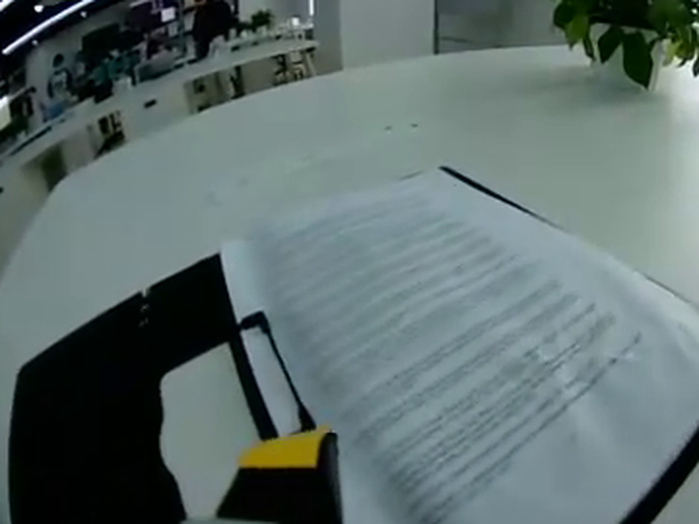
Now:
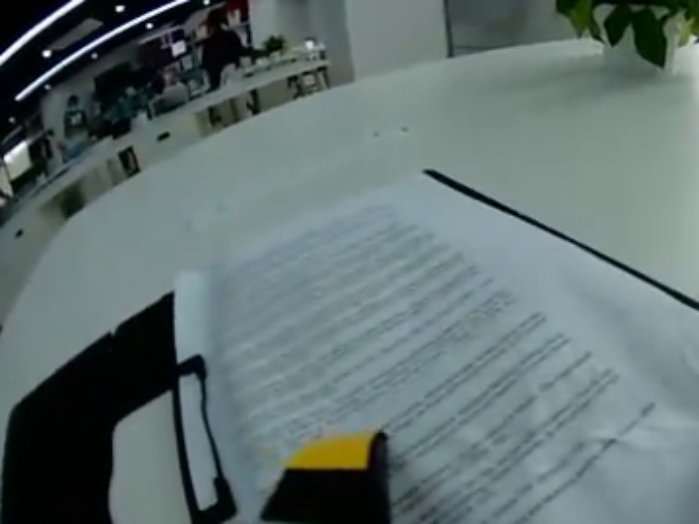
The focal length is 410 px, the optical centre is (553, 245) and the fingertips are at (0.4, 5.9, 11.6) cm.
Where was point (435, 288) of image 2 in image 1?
[473, 263]
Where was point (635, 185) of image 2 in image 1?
[622, 194]
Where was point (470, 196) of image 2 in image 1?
[486, 194]
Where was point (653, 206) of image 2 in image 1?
[636, 213]
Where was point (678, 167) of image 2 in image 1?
[657, 182]
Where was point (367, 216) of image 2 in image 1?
[403, 201]
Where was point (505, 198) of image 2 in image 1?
[516, 198]
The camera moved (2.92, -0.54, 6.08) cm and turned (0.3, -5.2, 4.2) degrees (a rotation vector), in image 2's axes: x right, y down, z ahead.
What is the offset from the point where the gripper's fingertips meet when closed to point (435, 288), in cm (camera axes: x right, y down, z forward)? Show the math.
Same point in image 1: (473, 263)
Lens distortion: small
With the camera's turn undone = (473, 263) rotated by (-0.3, 5.2, -4.2) degrees = (513, 269)
Disparity in x = 513 - 435 = 78 px
Pixels from centre = 513 - 553 = -40 px
Depth = (focal length * move right - pixels from centre * move ahead) / disparity = (410 * 2.92 - (-40) * 6.08) / 78 = (1197.2 - (-243.2)) / 78 = 1440.4 / 78 = 18.5 cm
Right of the camera: about -5.5 cm
Down from the camera: about 2.0 cm
Offset = (right, down, depth) - fingertips = (-5.5, 2.0, 18.5) - (0.4, 5.9, 11.6) = (-5.9, -3.9, 6.9) cm
Between the fingers? no
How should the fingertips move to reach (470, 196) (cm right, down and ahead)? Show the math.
Same point in image 1: (486, 194)
Lens distortion: small
With the camera's turn undone = (486, 194) rotated by (-0.3, 5.2, -4.2) degrees = (520, 200)
Disparity in x = 520 - 470 = 50 px
Pixels from centre = 520 - 553 = -33 px
Depth = (focal length * move right - pixels from centre * move ahead) / disparity = (410 * 2.92 - (-33) * 6.08) / 50 = (1197.2 - (-200.64)) / 50 = 1397.84 / 50 = 28.0 cm
Right of the camera = (x - centre x) * depth / focal length = (470 - 553) * 28.0 / 410 = -5.7 cm
Down from the camera = (y - centre y) * depth / focal length = (196 - 245) * 28.0 / 410 = -3.3 cm
Offset = (right, down, depth) - fingertips = (-5.7, -3.3, 28.0) - (0.4, 5.9, 11.6) = (-6.1, -9.2, 16.4) cm
Between the fingers? no
